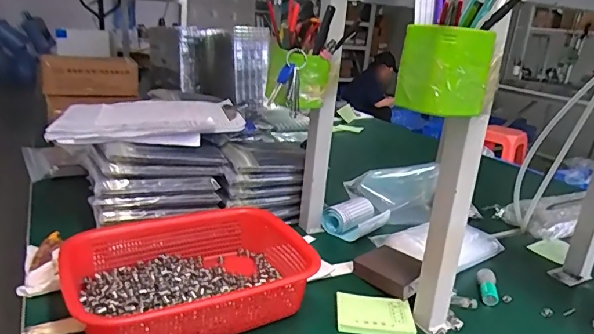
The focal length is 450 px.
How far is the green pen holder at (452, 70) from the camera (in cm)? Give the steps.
Edges: (397, 76), (496, 75)
Actual size ≈ 9.9 cm
Size in pixels = √((496 − 397)² + (76 − 75)²) = 99 px
Depth = focal length × actual size ÷ size in pixels = 450 × 9.9 ÷ 99 = 45.0 cm
